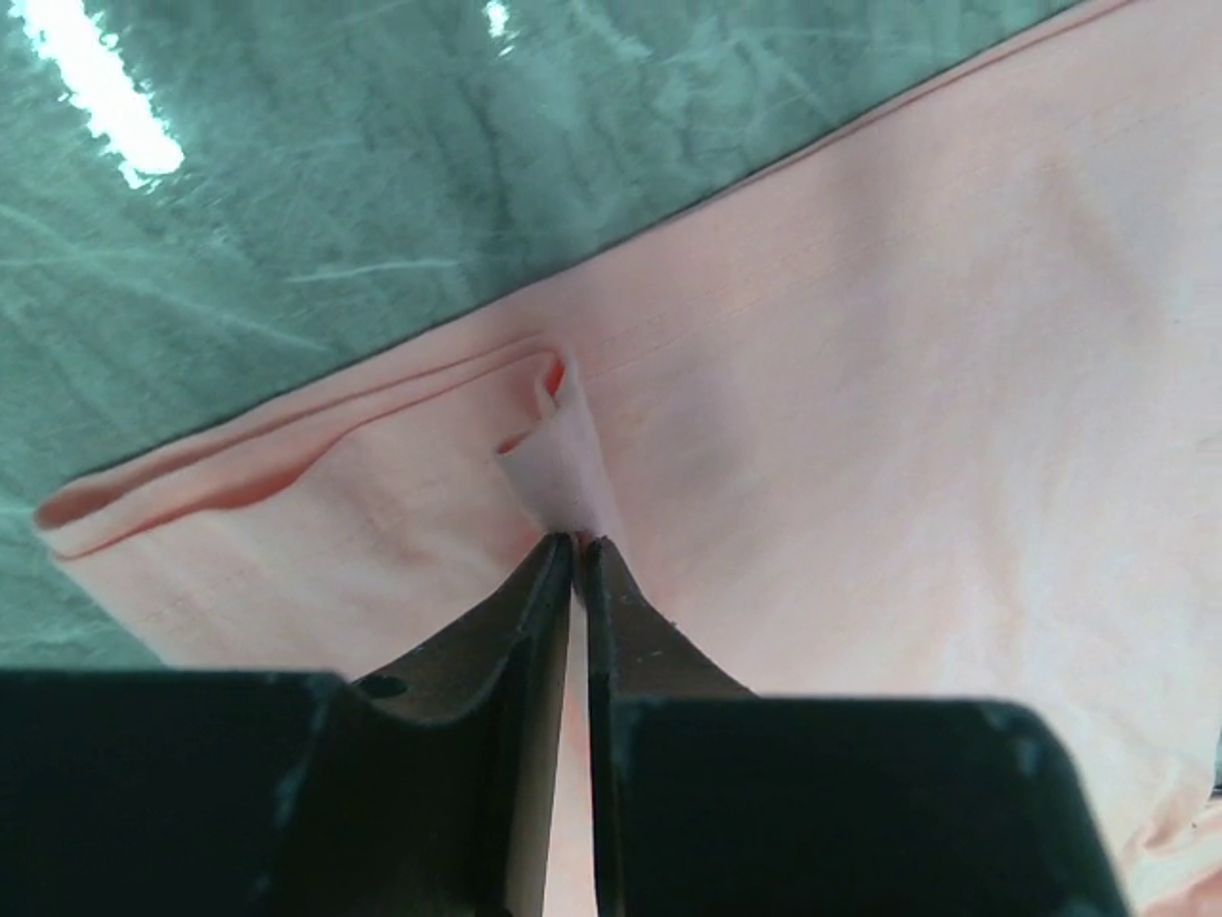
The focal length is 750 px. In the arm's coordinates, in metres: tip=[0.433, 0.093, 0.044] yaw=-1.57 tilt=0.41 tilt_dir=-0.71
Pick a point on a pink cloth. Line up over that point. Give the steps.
Pink cloth: pixel (905, 381)
Where the gripper would land: (564, 515)
Offset right in the picture ≈ 0.089 m
Offset up in the picture ≈ 0.014 m
Picture right, in the arm's axes = (cos(yaw), sin(yaw)) = (cos(-1.57), sin(-1.57)) = (0.001, -1.000)
Picture up, in the arm's axes = (-sin(yaw), cos(yaw)) = (1.000, 0.001)
Move = offset right × picture right + offset up × picture up = 0.089 × (0.001, -1.000) + 0.014 × (1.000, 0.001) = (0.014, -0.089) m
Goal = tip + move = (0.433, 0.093) + (0.014, -0.089) = (0.447, 0.004) m
Length of the move = √(0.014² + (-0.089)²) = 0.090 m
Lined up to begin with (within 0.02 m)? 0.090 ≥ 0.02, so no
